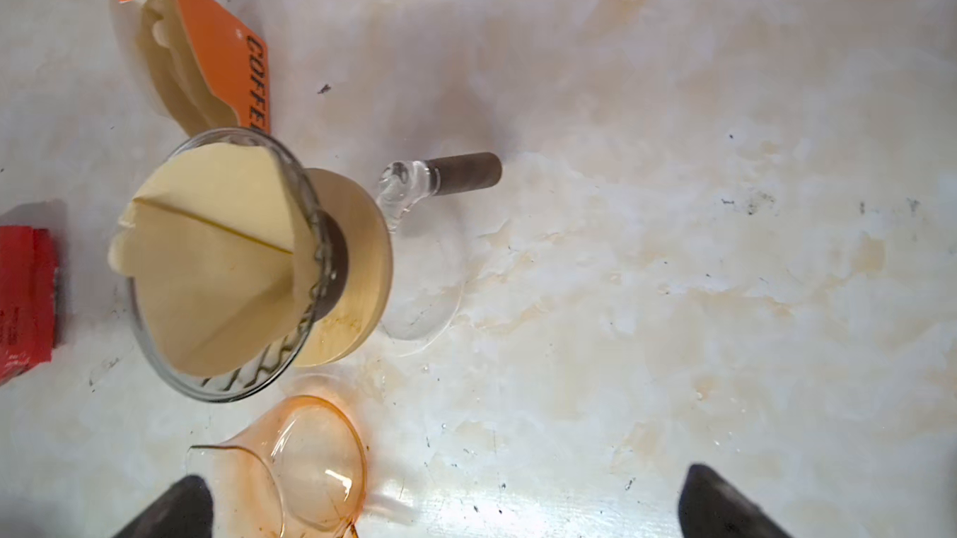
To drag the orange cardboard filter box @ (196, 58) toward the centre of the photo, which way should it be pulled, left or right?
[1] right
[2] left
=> 1
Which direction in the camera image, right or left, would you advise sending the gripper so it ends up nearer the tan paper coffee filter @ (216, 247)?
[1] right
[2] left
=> 2
